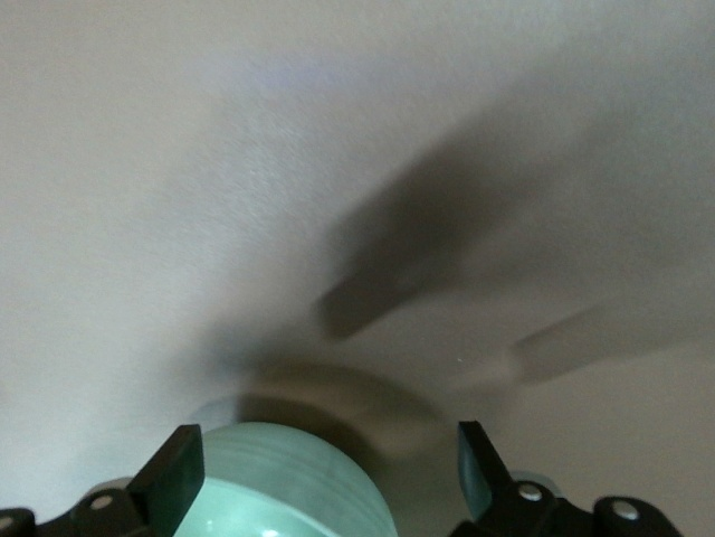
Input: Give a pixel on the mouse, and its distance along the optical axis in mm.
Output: I can't spot any mouse.
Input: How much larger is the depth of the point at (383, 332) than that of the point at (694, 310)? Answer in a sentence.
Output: From the camera, the point at (383, 332) is more distant than the point at (694, 310) by 38 mm.
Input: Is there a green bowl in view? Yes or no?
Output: Yes.
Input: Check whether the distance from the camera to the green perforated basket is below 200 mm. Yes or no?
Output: I can't find the green perforated basket in this picture.
